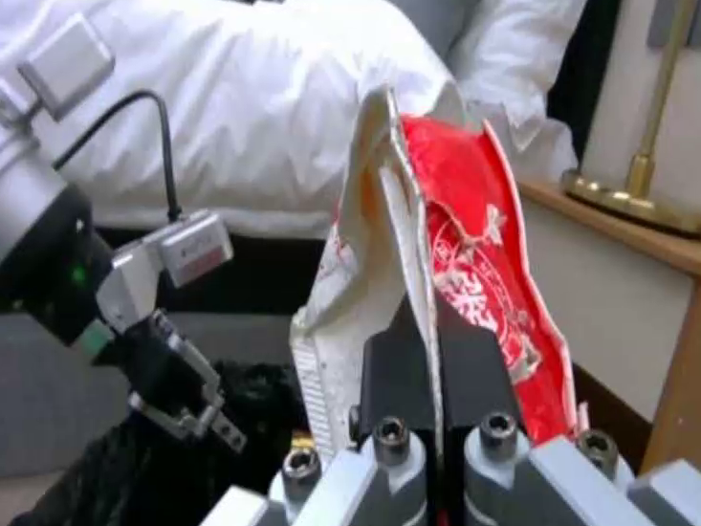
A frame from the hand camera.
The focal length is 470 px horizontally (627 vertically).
Question: how far is it point column 184, row 401 to point column 176, row 74
(in inches) Format: JSON
Answer: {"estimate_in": 16.5}

Question: Is point column 176, row 74 further back in the scene than point column 86, row 299? Format: JSON
Answer: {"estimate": true}

Question: Which would the camera see as farther away: point column 489, row 9 or point column 184, row 401? Format: JSON
Answer: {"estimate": "point column 489, row 9"}

